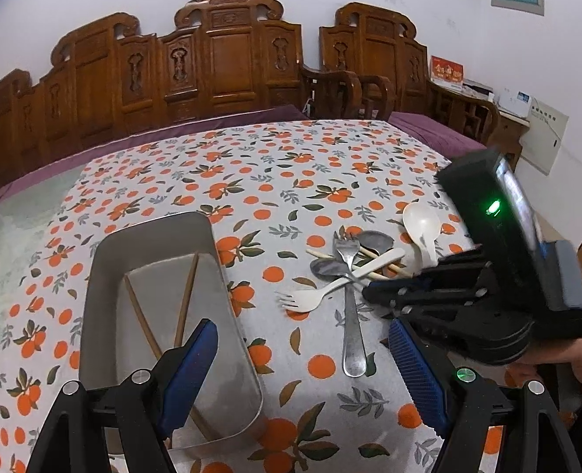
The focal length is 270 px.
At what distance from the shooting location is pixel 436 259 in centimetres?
26.8

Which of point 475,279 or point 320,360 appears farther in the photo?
point 320,360

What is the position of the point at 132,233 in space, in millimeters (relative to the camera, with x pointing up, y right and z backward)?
(5, -161, -240)

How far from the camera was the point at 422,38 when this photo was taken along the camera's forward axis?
118.4 centimetres

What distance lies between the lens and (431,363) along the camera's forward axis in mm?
77

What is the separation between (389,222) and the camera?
336mm

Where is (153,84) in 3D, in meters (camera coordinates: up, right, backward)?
(0.716, -0.649, -1.003)

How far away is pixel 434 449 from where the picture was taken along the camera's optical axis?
12.8cm

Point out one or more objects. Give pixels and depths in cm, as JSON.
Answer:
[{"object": "grey metal tray", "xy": [155, 224], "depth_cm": 24.8}]

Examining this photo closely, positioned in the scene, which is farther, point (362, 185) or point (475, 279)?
point (362, 185)

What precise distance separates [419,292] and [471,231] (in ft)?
0.285

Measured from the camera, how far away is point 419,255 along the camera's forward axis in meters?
0.288

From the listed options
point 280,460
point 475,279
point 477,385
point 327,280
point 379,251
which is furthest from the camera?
point 379,251

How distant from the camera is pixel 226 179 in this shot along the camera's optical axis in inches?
16.53

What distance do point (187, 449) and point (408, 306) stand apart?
163 mm

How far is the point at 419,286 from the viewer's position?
191 millimetres

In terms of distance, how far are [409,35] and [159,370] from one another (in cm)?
180.7

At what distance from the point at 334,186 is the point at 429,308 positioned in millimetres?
283
